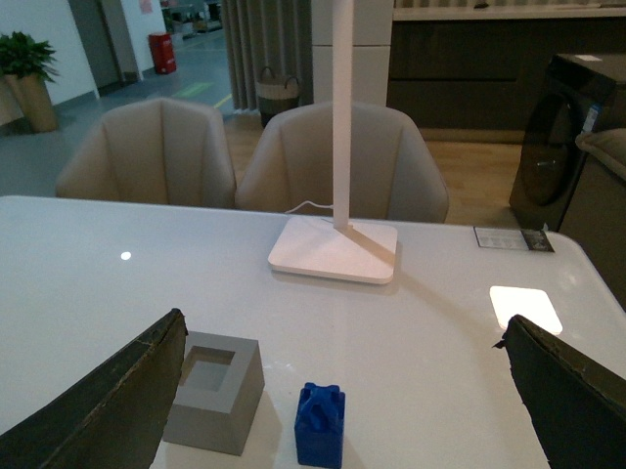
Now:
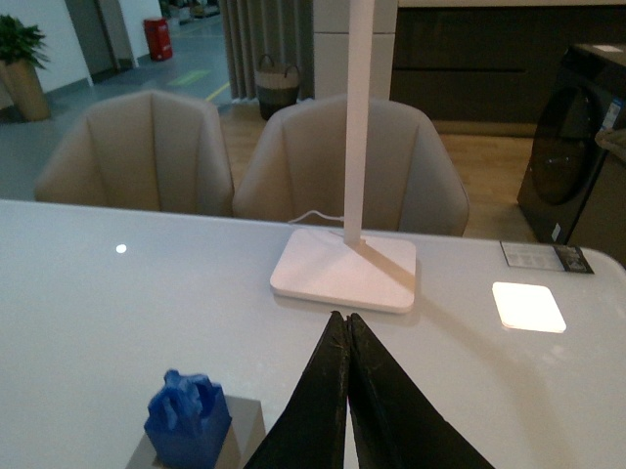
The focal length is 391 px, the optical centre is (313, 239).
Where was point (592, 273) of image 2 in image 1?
[553, 251]
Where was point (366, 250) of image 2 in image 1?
[353, 234]
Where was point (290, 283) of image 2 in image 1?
[286, 260]
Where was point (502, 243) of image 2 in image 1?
[475, 228]
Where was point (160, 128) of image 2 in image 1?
[170, 131]
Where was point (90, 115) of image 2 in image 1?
[106, 120]
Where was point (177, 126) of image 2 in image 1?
[185, 129]
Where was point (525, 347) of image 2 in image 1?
[489, 310]
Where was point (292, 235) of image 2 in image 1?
[288, 223]
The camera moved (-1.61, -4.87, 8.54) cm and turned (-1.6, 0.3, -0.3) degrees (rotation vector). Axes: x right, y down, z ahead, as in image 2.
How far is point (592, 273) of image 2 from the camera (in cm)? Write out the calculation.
In image 1: (553, 251)
Lens distortion: small
Without the rotation = (553, 251) rotated by (1.6, -0.3, 0.3) degrees = (550, 241)
Disparity in x = 550 - 592 = -42 px
Pixels from centre = 550 - 313 = 237 px
Depth = (focal length * move right - pixels from centre * move ahead) / disparity = (391 * (-1.61) - 237 * 8.54) / (-42) = (-629.51 - 2023.98) / (-42) = -2653.49 / (-42) = 63.2 cm
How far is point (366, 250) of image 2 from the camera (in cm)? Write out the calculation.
In image 1: (353, 234)
Lens distortion: small
Without the rotation = (353, 234) rotated by (1.6, -0.3, 0.3) degrees = (351, 223)
Disparity in y = 223 - 250 = -27 px
Pixels from centre = 223 - 239 = -16 px
Depth = (focal length * move down - pixels from centre * move ahead) / disparity = (391 * (-4.87) - (-16) * 8.54) / (-27) = (-1904.17 - (-136.64)) / (-27) = -1767.53 / (-27) = 65.5 cm
